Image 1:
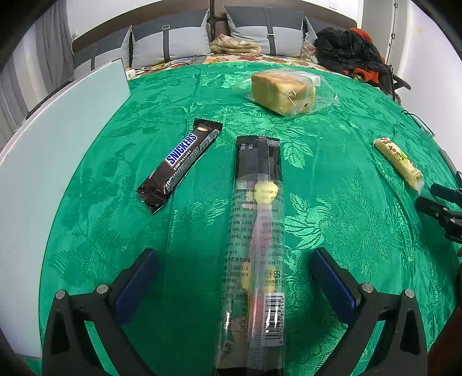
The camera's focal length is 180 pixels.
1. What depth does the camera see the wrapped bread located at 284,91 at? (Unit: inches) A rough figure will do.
Approx. 7 in
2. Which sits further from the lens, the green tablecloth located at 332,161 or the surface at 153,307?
The green tablecloth located at 332,161
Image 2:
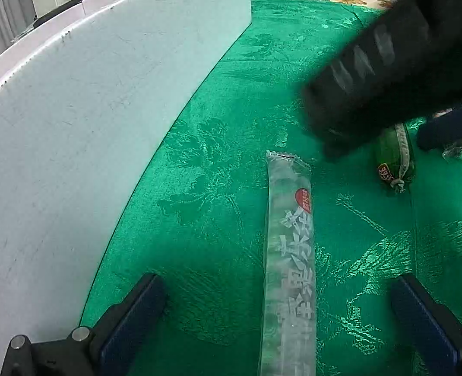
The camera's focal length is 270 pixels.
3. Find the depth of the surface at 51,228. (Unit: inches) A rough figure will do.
Approx. 4 in
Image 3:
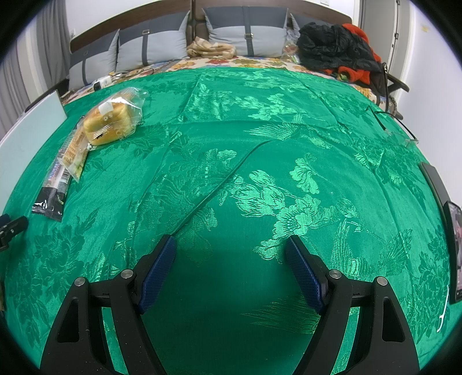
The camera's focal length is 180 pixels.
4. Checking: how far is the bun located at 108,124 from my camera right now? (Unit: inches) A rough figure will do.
Approx. 7 in
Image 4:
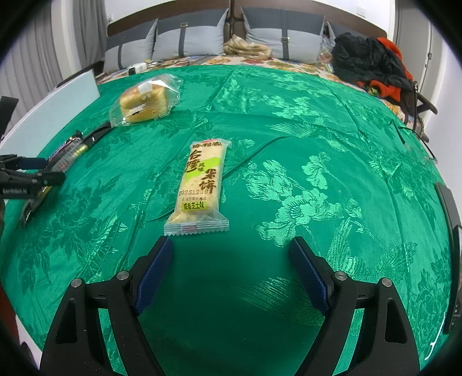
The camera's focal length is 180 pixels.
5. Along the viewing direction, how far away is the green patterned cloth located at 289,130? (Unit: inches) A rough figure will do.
Approx. 8 in
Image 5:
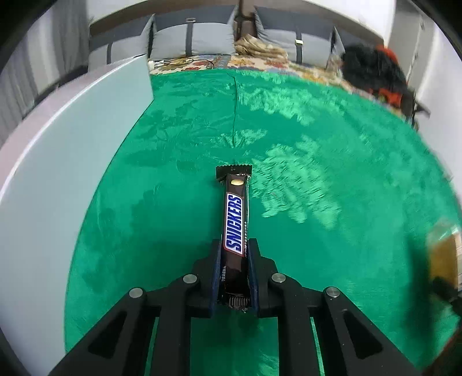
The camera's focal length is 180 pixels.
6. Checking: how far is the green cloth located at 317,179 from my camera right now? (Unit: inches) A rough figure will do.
Approx. 7 in
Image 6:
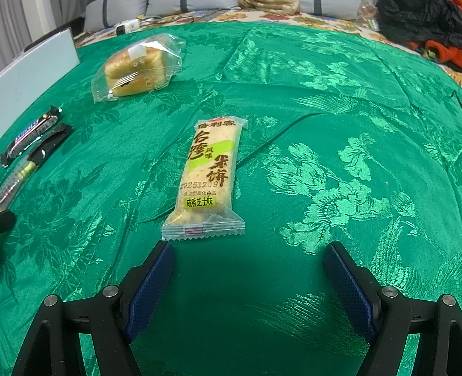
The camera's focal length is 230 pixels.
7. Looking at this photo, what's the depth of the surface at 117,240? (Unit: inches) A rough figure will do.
Approx. 5 in
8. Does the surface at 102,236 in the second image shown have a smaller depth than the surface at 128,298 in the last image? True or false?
False
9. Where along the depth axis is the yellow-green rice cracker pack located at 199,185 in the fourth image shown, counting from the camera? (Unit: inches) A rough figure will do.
Approx. 5 in
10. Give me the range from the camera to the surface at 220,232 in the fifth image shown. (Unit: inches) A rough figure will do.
Approx. 6 in
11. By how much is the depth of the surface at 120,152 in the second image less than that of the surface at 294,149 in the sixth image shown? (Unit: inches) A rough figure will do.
1 in
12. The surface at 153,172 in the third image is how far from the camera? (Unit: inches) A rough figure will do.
Approx. 6 in
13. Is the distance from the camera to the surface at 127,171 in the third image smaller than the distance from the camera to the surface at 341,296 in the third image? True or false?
False
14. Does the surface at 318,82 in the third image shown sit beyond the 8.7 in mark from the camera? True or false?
True
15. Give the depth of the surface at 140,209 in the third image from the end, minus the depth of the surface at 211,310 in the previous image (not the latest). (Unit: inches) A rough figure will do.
3 in
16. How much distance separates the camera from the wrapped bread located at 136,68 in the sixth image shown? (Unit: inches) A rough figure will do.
Approx. 8 in
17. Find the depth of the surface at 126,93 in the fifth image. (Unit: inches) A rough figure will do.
Approx. 7 in
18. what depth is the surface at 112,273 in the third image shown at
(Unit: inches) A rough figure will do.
Approx. 4 in
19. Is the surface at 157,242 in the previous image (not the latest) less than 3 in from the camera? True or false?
False
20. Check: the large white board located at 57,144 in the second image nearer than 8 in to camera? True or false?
True
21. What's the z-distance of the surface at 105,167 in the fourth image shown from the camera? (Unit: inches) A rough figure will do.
Approx. 7 in
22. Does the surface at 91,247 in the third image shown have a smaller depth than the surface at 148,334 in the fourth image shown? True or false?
False
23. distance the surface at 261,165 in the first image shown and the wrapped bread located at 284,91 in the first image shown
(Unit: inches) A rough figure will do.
Approx. 5 in
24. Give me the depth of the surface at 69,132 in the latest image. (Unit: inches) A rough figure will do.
Approx. 8 in
